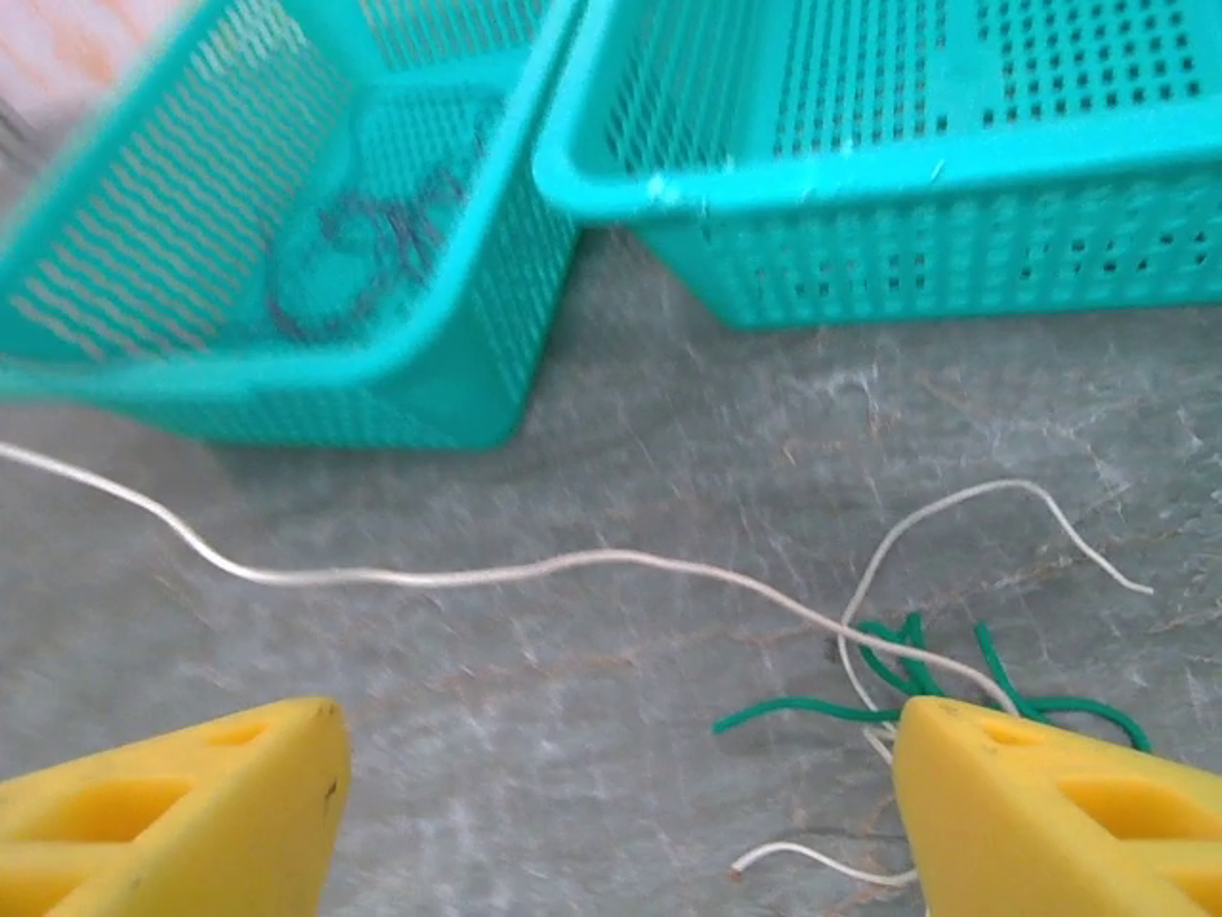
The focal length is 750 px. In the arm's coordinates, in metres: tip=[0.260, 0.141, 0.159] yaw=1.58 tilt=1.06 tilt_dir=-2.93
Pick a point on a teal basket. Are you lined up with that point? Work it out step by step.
Teal basket: at (829, 161)
Where the gripper would land if it went straight down: (799, 841)
Error right in the picture ≈ 0.042 m
Error up in the picture ≈ 0.143 m
Picture right, in the arm's axes = (cos(yaw), sin(yaw)) = (cos(1.58), sin(1.58)) = (-0.009, 1.000)
Picture up, in the arm's axes = (-sin(yaw), cos(yaw)) = (-1.000, -0.009)
Move = error right × picture right + error up × picture up = 0.042 × (-0.009, 1.000) + 0.143 × (-1.000, -0.009) = (-0.143, 0.041) m
Target = tip + move = (0.260, 0.141) + (-0.143, 0.041) = (0.117, 0.182) m
Length of the move = √((-0.143)² + 0.041²) = 0.149 m
Lined up (within 0.02 m)? 0.149 ≥ 0.02, so no
